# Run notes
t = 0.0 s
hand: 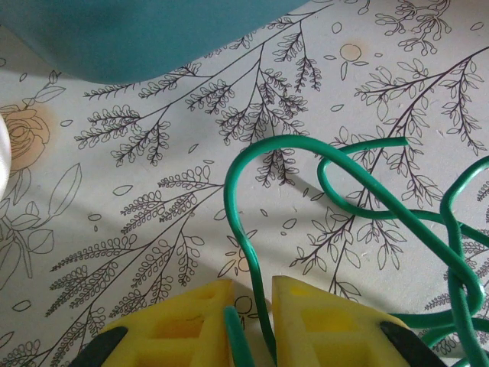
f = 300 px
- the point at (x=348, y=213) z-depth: 4.1 inches.
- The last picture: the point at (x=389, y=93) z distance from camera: 4.7 inches.
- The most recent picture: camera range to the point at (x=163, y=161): 4.3 inches.
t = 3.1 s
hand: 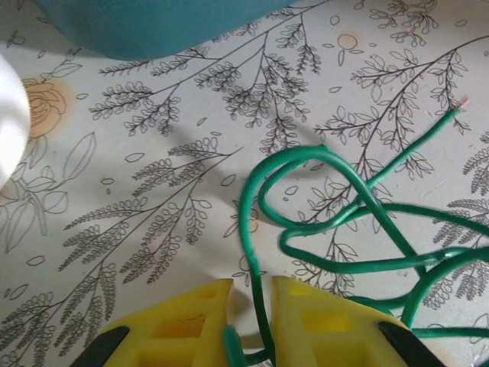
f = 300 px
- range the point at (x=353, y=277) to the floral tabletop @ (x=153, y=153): 3.3 inches.
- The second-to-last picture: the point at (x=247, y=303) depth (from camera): 3.7 inches.
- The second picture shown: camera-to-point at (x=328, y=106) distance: 4.8 inches.
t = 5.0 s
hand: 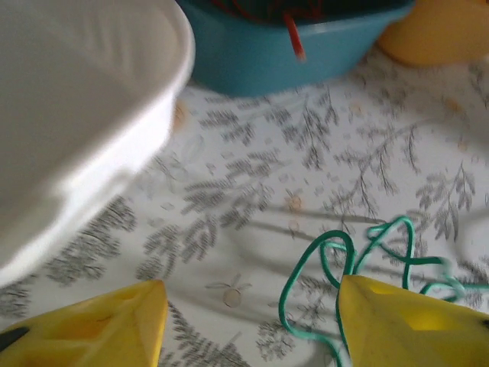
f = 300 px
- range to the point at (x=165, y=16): 5.3 inches.
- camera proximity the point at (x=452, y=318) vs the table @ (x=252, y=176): The point at (x=452, y=318).
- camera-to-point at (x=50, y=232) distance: 4.4 inches.
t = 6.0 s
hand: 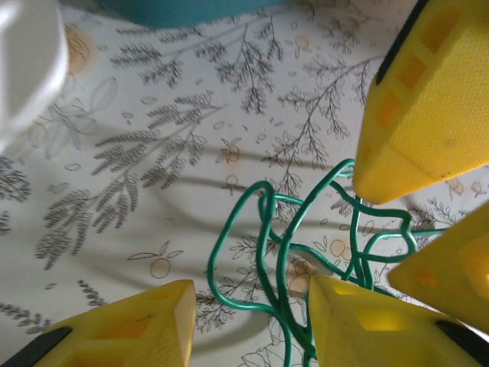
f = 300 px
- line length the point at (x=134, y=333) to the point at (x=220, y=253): 2.5 inches.
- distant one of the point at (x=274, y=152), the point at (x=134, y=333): The point at (x=274, y=152).
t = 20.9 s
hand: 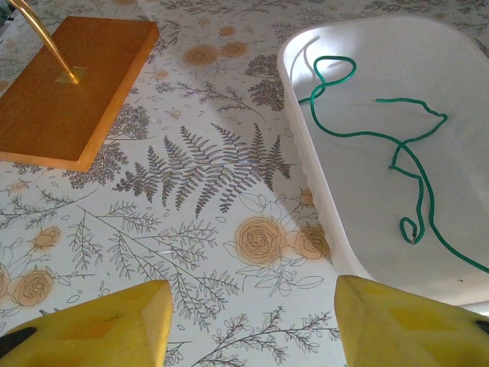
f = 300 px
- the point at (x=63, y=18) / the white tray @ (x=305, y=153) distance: 16.1 inches.
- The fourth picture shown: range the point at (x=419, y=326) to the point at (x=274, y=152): 4.3 inches.
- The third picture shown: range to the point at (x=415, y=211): 7.5 inches.
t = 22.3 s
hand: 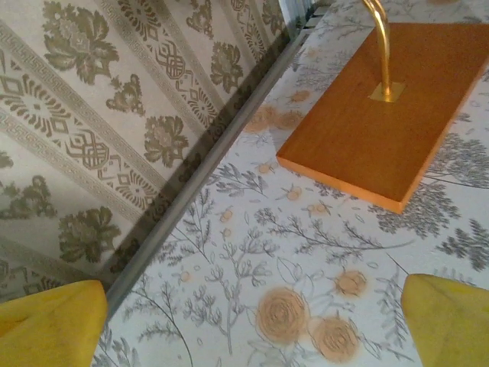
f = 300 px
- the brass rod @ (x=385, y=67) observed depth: 10.0 inches.
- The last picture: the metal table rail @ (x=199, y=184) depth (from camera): 13.1 inches.
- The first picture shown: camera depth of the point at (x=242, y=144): 4.4 inches.
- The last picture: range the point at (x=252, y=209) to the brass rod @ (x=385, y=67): 6.7 inches.
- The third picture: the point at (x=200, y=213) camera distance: 6.4 inches.
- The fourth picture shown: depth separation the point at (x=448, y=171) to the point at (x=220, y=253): 1.9 inches.
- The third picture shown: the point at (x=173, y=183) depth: 6.5 inches.
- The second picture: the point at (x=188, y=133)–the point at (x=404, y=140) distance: 3.4 inches.
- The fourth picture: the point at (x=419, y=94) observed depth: 2.9 inches.
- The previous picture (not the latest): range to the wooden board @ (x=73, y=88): 12.0 inches.
